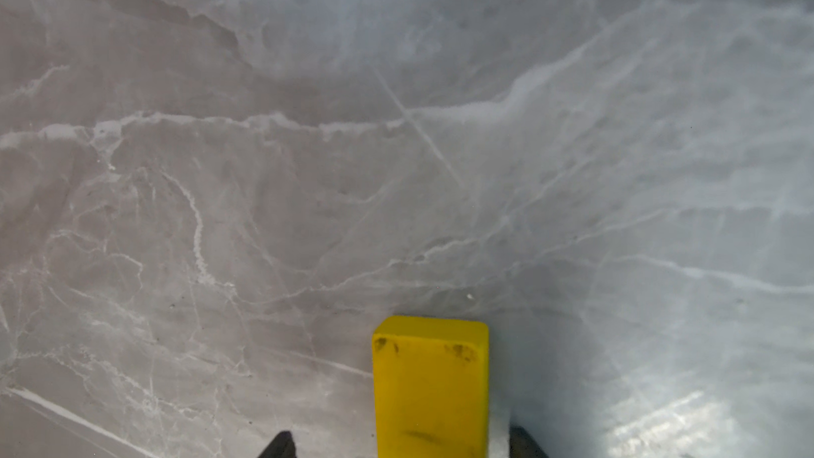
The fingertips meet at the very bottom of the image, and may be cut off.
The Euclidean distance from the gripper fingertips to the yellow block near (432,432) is 0.013m.
